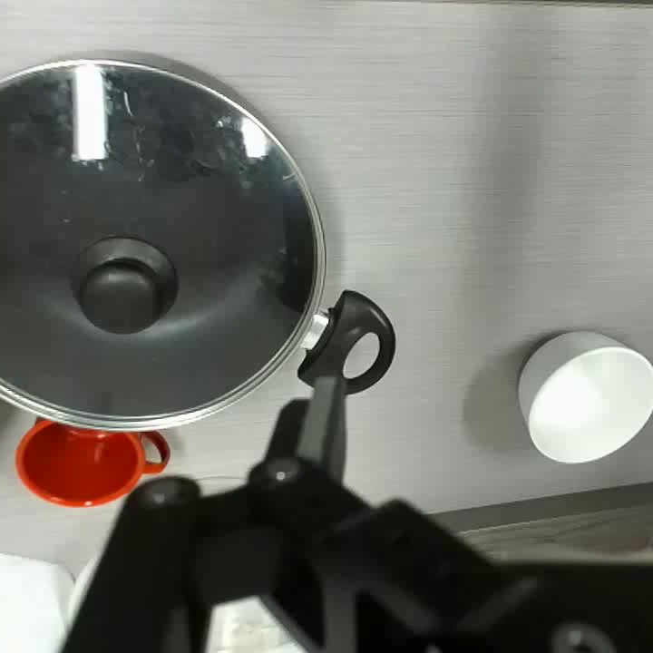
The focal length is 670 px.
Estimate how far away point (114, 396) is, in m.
0.466
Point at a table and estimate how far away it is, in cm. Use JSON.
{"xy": [418, 163], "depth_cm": 54.8}
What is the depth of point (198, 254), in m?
0.412
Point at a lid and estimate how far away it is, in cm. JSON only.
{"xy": [26, 180], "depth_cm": 37.3}
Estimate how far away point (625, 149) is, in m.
0.584
